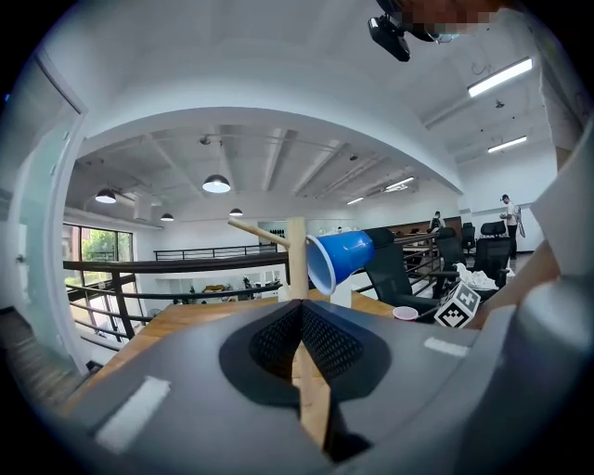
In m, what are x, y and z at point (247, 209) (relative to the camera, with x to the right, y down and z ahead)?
(-2.374, -1.145, 6.260)

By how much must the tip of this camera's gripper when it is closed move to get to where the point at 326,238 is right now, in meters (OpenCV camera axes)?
(0.025, -0.047, 0.051)

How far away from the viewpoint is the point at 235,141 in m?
2.889

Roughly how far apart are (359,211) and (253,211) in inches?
212.62

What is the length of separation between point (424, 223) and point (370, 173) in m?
2.901

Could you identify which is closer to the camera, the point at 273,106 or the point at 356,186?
the point at 273,106

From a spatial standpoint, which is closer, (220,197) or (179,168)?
(179,168)

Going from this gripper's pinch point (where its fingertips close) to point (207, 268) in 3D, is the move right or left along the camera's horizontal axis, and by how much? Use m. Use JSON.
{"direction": "left", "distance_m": 0.565}

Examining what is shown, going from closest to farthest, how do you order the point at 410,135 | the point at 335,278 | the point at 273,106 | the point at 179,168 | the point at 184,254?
the point at 335,278
the point at 273,106
the point at 410,135
the point at 179,168
the point at 184,254

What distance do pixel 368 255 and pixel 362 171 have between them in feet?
16.624

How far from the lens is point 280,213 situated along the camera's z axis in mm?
6800

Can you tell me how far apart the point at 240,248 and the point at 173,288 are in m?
4.668

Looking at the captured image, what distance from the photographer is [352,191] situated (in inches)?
249.87

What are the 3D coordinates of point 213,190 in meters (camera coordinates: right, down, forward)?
(-1.615, -0.817, 2.351)

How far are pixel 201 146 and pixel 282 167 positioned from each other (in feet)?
8.586

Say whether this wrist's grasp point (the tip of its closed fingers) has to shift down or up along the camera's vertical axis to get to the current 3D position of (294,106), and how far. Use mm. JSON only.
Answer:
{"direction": "up", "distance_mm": 1159}

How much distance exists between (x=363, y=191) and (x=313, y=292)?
6.461 m

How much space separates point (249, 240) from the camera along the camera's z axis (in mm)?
6307

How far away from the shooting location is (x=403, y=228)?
517.5cm

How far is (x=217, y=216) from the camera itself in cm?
579.2

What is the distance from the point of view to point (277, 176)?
5223 millimetres

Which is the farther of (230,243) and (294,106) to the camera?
(230,243)

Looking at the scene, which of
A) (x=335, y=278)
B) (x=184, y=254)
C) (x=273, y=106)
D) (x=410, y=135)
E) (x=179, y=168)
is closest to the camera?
(x=335, y=278)

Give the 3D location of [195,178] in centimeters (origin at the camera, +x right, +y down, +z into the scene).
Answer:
(-359.9, -193.3, 406.1)

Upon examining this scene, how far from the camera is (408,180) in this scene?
13.293ft

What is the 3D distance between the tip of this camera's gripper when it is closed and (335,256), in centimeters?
5.7

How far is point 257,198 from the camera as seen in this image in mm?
6406
